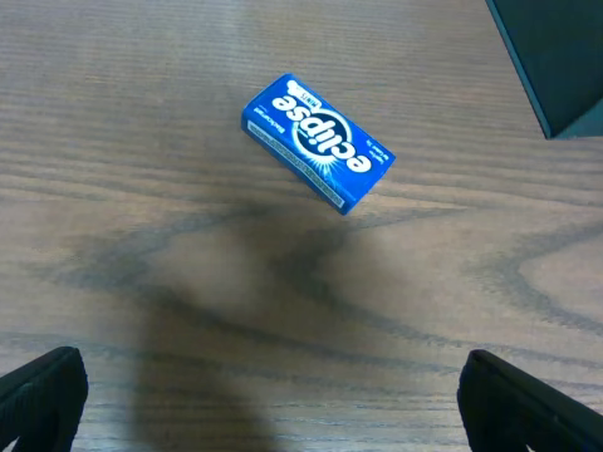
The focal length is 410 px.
The distance from the camera to pixel (538, 188) is 24.7cm.
From the camera's viewpoint, the farther of pixel (259, 374) and pixel (79, 88) is pixel (79, 88).
The image puts pixel (116, 136) at a depth of 22.0cm.
Between pixel (249, 49) and pixel (583, 373), the more distant from the lens is pixel (249, 49).
